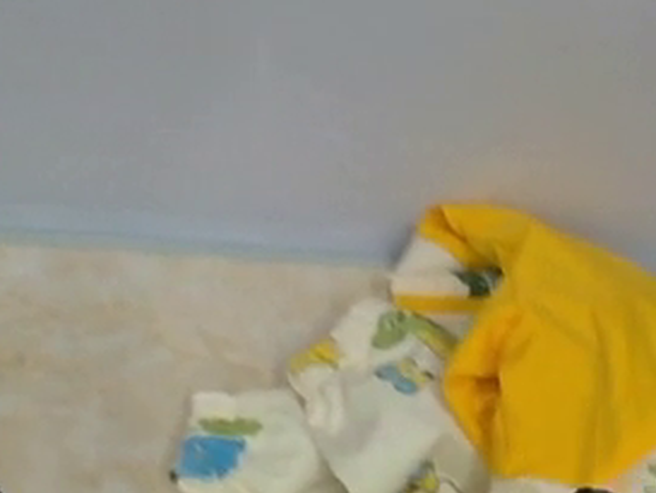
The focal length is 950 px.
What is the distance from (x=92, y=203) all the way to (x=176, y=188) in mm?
58

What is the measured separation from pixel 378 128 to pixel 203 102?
0.10m

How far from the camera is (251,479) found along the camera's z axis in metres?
0.50

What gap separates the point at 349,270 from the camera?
623mm

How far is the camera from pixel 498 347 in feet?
1.61

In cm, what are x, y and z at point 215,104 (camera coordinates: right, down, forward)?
(-6.5, -8.0, 55.4)

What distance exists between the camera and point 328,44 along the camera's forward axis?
1.694ft

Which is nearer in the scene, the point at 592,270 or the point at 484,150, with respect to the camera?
the point at 592,270

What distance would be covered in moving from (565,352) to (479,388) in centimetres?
4.8

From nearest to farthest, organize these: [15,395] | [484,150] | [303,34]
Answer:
1. [303,34]
2. [15,395]
3. [484,150]

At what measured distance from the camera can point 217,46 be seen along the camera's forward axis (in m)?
0.52

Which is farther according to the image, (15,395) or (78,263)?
(78,263)

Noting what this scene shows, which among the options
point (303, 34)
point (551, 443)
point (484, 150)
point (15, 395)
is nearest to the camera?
point (551, 443)

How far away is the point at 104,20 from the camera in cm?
50.5

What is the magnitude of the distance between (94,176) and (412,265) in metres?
0.21

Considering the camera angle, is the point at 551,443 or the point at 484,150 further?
the point at 484,150

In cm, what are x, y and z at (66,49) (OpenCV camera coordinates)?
(-14.1, -10.5, 52.0)

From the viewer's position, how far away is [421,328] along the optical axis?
53.7 centimetres

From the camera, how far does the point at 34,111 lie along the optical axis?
0.56m

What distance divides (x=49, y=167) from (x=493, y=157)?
10.84 inches

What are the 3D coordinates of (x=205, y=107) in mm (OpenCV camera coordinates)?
(-71, -79, 555)

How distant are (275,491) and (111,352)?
0.465 feet

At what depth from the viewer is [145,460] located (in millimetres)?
529
